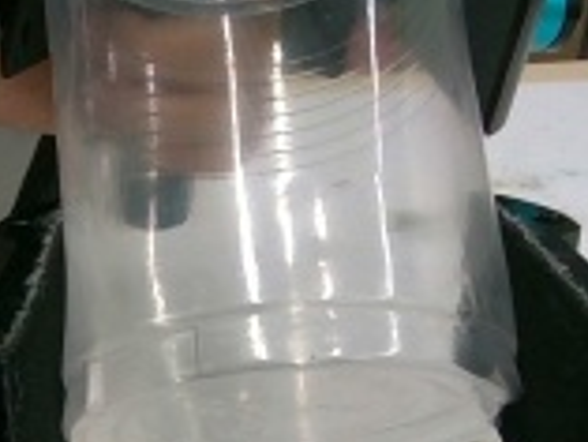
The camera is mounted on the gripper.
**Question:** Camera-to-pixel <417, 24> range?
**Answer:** 94 mm

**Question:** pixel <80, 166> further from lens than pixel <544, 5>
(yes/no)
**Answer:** No

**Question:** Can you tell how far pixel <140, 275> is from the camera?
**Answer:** 83 mm

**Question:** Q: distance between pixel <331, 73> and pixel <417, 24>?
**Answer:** 13 mm

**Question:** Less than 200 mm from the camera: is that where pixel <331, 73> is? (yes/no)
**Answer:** Yes

